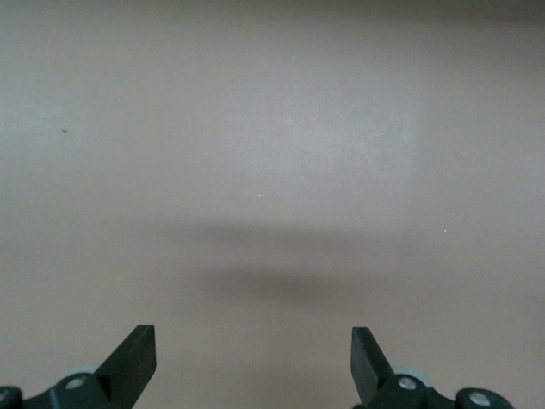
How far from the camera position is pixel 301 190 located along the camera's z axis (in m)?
0.484

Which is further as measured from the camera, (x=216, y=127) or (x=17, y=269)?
(x=17, y=269)

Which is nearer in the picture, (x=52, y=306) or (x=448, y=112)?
(x=448, y=112)

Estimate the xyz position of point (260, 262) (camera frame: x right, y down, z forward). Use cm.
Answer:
(-1.8, 8.6, 49.8)

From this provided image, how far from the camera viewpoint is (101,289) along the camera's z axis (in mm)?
518

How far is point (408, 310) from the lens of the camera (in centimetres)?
49.0

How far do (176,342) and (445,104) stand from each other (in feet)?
1.739

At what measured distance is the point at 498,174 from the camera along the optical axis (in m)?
0.464

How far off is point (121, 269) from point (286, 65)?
39.0 centimetres

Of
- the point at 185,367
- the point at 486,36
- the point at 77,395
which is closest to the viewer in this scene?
the point at 77,395

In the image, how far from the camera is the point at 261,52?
47.0 centimetres

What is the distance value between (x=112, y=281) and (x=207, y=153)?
0.813 ft

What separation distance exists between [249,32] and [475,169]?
372 millimetres

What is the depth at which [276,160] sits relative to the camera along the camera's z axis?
482 mm

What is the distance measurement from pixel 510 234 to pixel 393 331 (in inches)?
8.59

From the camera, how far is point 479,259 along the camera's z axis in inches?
18.76

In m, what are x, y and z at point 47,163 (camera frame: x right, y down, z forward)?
(-0.340, -0.063, 0.505)

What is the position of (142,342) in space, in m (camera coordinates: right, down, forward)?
(-0.053, 0.057, 0.136)

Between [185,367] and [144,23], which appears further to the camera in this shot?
[185,367]

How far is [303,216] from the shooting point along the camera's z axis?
488 millimetres

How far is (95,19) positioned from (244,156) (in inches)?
11.48

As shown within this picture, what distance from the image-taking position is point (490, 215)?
0.470 m

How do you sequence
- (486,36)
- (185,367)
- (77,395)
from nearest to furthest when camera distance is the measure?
(77,395) → (486,36) → (185,367)
